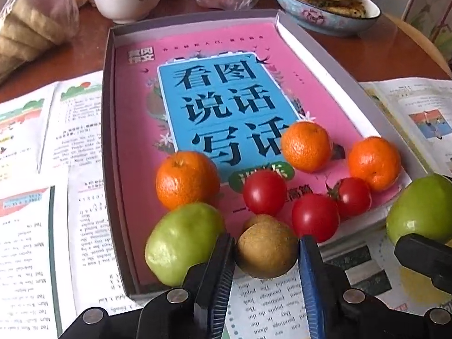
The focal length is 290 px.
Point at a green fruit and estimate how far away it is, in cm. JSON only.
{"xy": [181, 240], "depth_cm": 13.5}
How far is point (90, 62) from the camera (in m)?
0.29
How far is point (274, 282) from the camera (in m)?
0.18
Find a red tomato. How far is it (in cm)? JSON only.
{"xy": [314, 218], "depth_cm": 17.0}
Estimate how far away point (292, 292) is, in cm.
17.4
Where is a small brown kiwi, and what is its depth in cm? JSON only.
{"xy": [268, 243], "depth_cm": 11.0}
